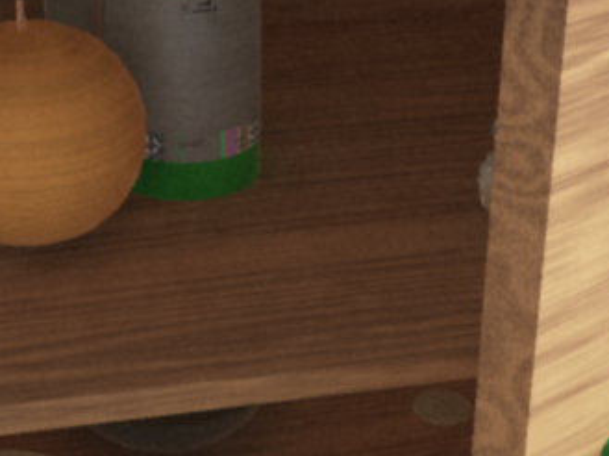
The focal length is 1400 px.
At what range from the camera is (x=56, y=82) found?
0.428m

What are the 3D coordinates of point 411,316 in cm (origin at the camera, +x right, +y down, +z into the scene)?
(3.2, 2.7, 43.1)

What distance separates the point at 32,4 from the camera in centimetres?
64.5

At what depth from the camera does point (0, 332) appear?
416 mm

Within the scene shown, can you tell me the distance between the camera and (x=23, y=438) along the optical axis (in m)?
0.612

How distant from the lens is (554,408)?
0.956 feet

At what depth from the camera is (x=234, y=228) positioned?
48.1cm

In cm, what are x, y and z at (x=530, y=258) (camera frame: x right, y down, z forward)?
(4.3, 0.6, 27.3)

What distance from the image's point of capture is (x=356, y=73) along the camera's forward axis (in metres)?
0.618

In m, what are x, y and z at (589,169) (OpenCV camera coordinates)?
(0.054, -0.011, 0.270)

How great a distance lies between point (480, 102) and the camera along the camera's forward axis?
23.16 inches

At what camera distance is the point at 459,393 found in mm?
653
